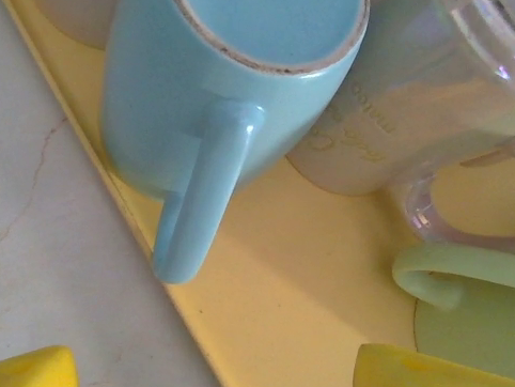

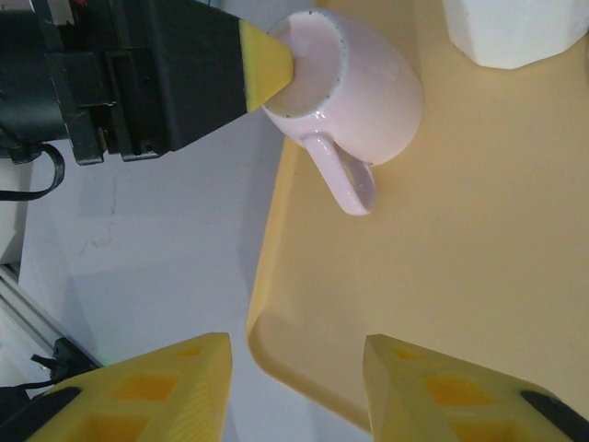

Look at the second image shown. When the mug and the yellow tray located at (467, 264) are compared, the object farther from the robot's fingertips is the yellow tray.
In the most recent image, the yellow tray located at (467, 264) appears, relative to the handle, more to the right.
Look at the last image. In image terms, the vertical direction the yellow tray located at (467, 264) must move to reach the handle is up.
